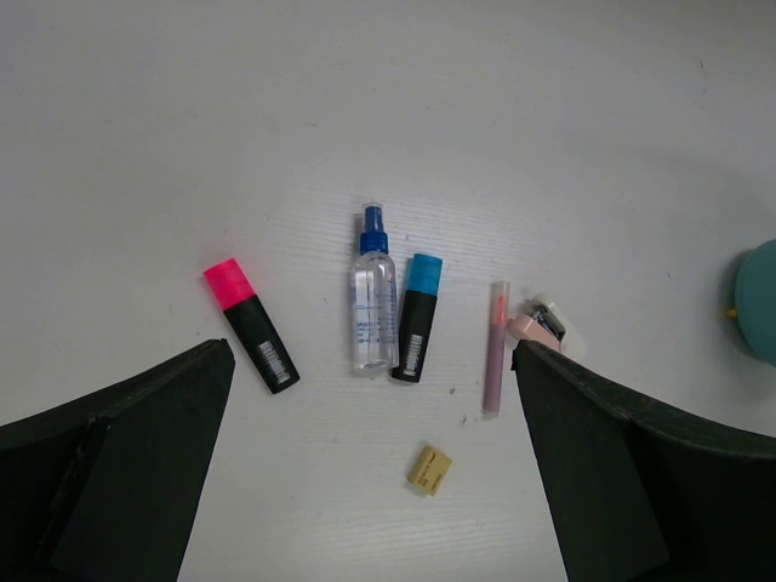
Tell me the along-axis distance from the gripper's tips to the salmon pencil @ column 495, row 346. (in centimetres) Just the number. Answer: 14.7
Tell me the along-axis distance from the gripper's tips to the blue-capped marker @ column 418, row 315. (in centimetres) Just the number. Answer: 15.1
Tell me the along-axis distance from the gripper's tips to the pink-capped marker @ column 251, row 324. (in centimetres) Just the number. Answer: 12.2
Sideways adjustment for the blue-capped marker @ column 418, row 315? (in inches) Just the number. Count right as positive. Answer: 1.1
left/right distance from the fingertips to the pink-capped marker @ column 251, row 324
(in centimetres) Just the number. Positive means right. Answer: -9.6
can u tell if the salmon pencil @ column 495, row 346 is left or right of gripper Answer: right
